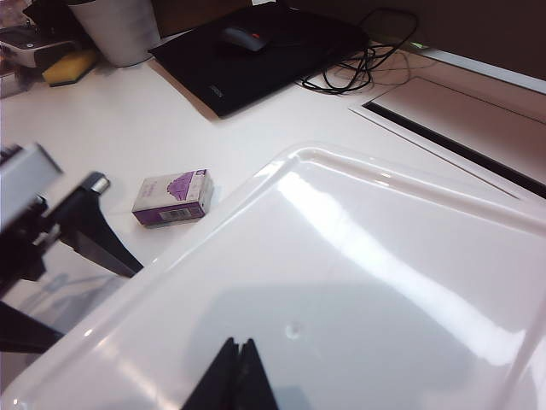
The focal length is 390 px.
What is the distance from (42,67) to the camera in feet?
2.71

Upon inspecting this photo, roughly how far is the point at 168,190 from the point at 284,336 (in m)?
0.21

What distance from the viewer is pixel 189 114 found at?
590 mm

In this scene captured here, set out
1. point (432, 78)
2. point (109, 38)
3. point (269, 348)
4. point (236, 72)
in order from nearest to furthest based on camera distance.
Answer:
1. point (269, 348)
2. point (432, 78)
3. point (236, 72)
4. point (109, 38)

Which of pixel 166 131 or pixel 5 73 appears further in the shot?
pixel 5 73

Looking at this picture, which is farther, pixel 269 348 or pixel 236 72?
pixel 236 72

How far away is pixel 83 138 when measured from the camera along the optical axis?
0.61 m

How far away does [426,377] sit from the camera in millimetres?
251

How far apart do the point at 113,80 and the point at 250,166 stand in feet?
1.49

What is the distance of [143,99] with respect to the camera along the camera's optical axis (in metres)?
0.67

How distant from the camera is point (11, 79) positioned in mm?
808

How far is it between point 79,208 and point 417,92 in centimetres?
41.4

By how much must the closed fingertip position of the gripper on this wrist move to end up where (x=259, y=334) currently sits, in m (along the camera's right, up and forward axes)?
(-0.005, -0.063, 0.202)

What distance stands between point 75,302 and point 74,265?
0.171 ft

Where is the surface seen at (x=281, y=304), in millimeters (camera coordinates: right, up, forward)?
(3, -81, 312)

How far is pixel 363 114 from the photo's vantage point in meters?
0.49

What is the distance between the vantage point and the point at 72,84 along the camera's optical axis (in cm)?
79.6

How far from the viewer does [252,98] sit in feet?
1.85

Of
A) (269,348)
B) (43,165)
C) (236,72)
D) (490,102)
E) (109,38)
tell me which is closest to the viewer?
(43,165)

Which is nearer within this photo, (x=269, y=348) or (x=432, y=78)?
(x=269, y=348)

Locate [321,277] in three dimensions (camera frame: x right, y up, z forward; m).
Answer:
(0.036, -0.061, 0.323)

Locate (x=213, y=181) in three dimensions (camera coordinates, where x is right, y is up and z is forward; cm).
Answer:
(-7.6, 2.6, 45.7)

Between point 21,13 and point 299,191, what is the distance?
92.4 cm

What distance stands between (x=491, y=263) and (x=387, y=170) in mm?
140

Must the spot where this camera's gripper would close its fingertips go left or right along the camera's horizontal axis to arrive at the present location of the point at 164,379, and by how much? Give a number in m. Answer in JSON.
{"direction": "left", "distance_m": 0.073}

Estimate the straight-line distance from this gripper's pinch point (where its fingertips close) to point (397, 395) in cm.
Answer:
19.3

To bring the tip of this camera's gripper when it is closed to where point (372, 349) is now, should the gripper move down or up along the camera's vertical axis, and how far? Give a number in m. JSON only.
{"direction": "down", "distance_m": 0.064}
